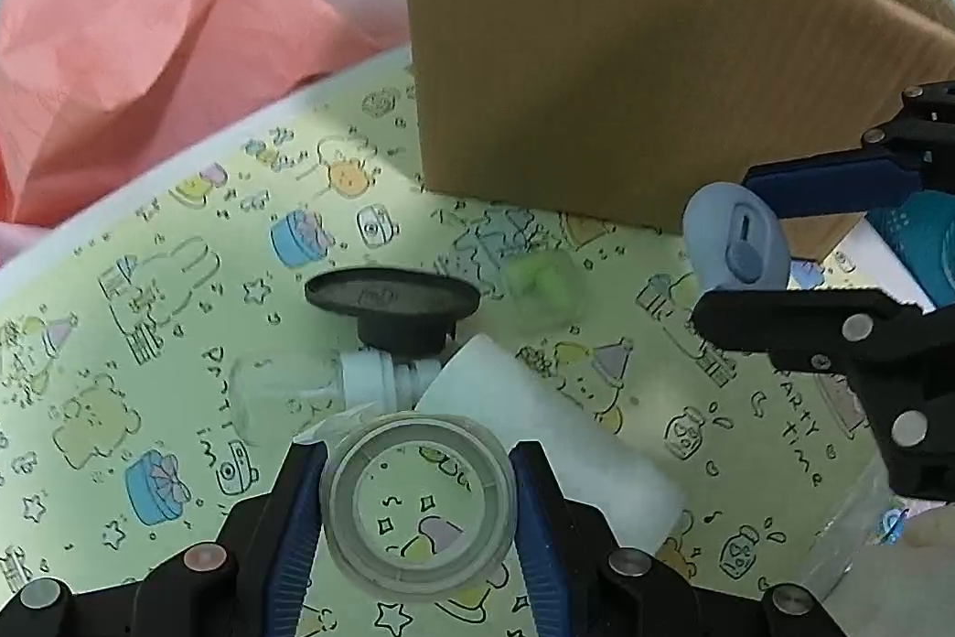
[request] If air were blown at the cardboard box @ column 636, row 70 from the outside inward toward the photo's middle, which way would the cardboard box @ column 636, row 70 be pushed, left or right?
[reply] Left.
[request] Were the two exactly the same model, which would appear tinier in this gripper's view, the box cutter @ column 736, row 244 or the black round lid @ column 393, row 299?
[reply] The black round lid.
